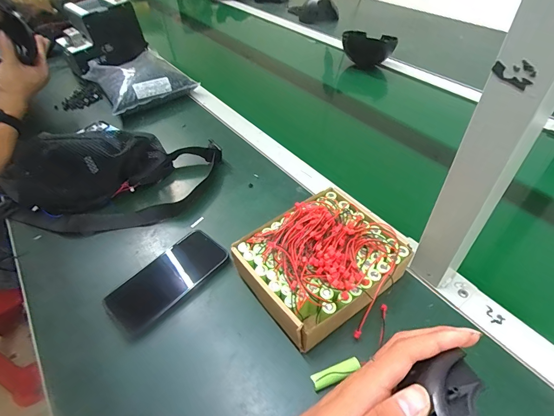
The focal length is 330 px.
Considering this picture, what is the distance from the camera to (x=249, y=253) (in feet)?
1.241

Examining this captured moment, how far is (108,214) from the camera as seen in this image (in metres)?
0.499

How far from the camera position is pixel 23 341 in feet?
3.797

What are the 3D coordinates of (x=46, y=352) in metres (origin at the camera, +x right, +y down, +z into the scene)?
(-0.253, 0.159, 0.365)

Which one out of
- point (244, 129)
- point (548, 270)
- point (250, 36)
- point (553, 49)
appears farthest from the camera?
point (250, 36)

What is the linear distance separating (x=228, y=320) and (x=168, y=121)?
470 mm

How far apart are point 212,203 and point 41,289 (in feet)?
0.803

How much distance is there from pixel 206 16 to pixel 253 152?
1351 millimetres

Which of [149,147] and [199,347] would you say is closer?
[199,347]

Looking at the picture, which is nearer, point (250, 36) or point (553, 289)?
point (553, 289)

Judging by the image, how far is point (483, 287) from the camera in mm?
834

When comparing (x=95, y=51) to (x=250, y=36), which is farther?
(x=250, y=36)

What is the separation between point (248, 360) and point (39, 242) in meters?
0.353

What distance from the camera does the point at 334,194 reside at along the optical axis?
17.16 inches

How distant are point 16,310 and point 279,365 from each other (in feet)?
3.968

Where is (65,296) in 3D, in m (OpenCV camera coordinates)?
(-0.259, 0.109, 0.408)

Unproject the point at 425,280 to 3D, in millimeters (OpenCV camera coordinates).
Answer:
(176, 86, 395)

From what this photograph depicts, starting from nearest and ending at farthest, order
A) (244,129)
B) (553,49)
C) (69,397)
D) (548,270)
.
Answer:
(553,49)
(69,397)
(244,129)
(548,270)

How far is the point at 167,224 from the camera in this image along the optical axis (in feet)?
1.583

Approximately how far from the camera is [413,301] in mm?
383

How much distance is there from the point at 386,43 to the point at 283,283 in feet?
2.218

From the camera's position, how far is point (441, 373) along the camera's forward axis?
21.5 cm

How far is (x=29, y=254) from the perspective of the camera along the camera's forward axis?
466 mm
